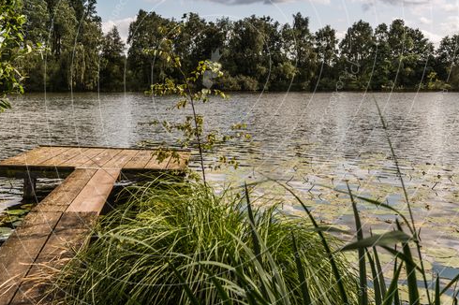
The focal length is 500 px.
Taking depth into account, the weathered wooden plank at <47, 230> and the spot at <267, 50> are 1.72 m apart.
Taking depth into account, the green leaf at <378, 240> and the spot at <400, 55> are 1.34 m apart.
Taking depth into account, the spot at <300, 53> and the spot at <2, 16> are 1.58 m apart.
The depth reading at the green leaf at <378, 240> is 1.36 m.
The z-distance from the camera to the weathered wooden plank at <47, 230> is 3.06 m.
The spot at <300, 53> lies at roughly 2.63 m from the camera.
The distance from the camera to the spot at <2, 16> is 2.66 m.
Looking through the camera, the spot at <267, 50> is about 2.76 m away.
